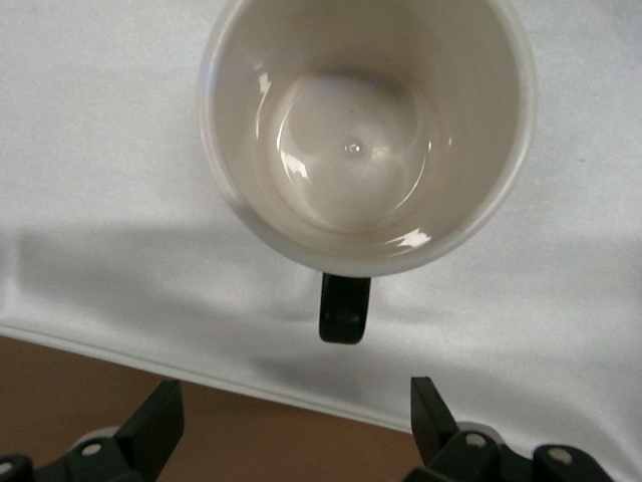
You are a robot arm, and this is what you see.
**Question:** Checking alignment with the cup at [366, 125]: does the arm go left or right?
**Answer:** right

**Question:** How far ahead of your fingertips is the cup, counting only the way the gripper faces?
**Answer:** around 1.5 inches

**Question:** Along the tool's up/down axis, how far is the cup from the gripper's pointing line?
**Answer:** 4.5 inches up

